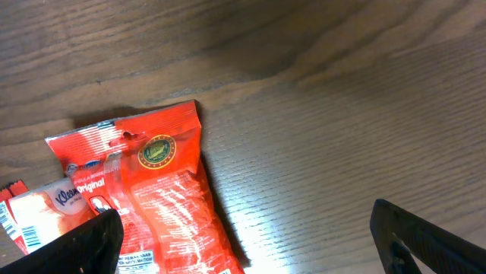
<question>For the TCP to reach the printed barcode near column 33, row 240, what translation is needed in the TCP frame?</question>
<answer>left: 13.7 cm; down: 5.8 cm; forward: 4.5 cm</answer>
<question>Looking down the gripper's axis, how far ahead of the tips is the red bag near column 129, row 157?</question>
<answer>approx. 8.6 cm</answer>
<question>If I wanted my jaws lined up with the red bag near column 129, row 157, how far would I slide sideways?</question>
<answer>left: 8.3 cm</answer>
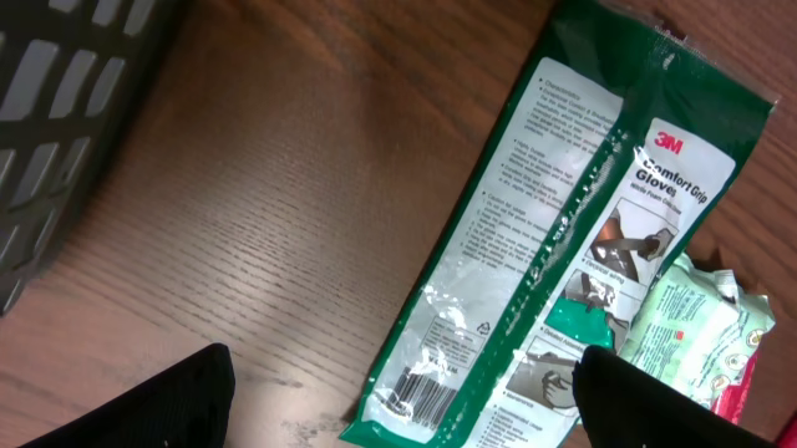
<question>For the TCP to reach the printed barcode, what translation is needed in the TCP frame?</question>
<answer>right: 1.3 cm; down: 13.6 cm; forward: 10.7 cm</answer>
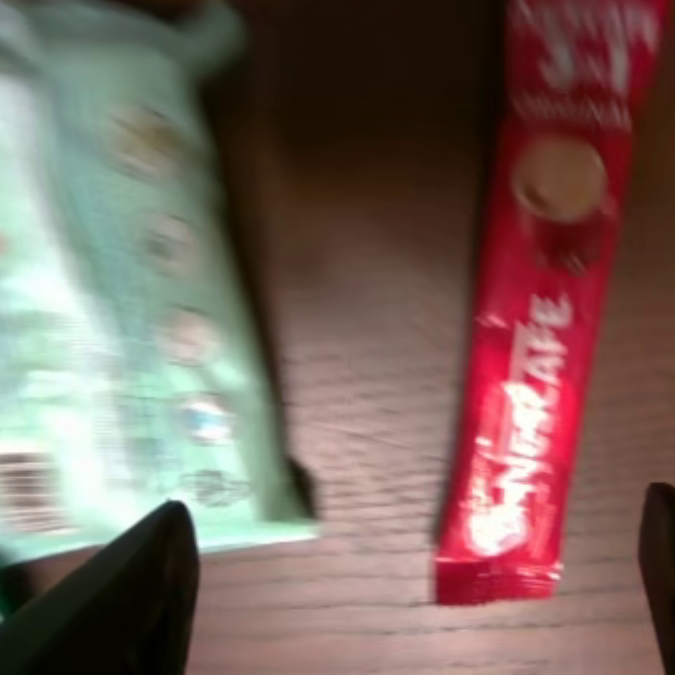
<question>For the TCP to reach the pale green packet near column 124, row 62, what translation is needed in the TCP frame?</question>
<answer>left: 4.9 cm; up: 6.5 cm; forward: 4.9 cm</answer>
